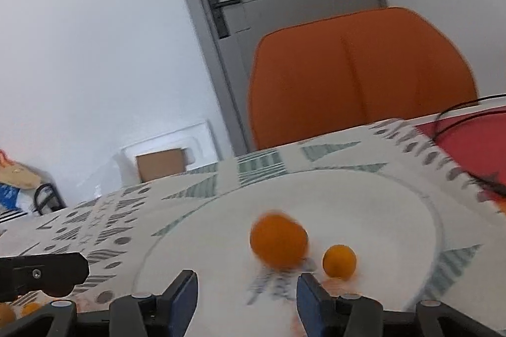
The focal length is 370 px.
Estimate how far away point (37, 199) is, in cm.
167.8
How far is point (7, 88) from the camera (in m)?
1.622
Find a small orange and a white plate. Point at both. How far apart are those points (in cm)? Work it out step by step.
Small orange: at (340, 261), depth: about 22.3 cm
White plate: at (244, 325), depth: about 22.7 cm
Gap across the image: about 7.4 cm
Depth gap = 22.7 - 22.3 = 0.4 cm
Total distance = sqrt(gap across the image^2 + depth gap^2) = sqrt(7.4^2 + 0.4^2) = 7.4 cm
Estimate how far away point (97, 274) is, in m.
0.336
